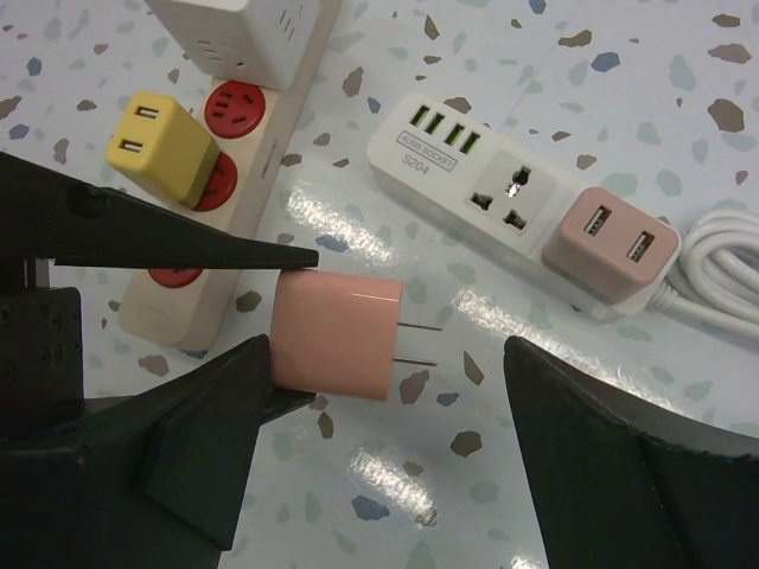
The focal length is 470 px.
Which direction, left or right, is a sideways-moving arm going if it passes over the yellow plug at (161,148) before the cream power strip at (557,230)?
Right.
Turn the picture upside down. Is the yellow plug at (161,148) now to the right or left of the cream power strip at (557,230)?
Right.
